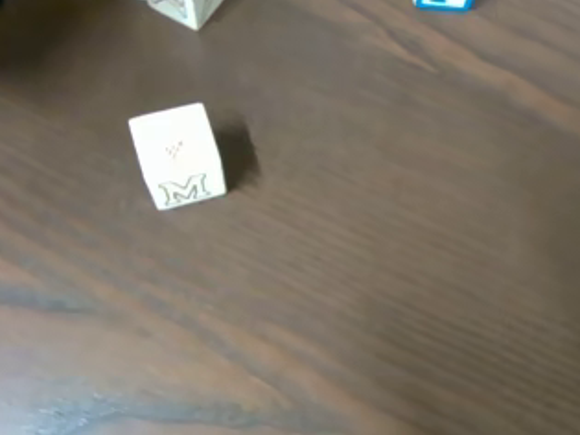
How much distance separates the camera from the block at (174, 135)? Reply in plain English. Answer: From the viewpoint of this photo, the block at (174, 135) is 23.9 cm away.
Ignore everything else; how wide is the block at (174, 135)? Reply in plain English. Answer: To grasp the block at (174, 135), the gripper must open about 3.0 cm.
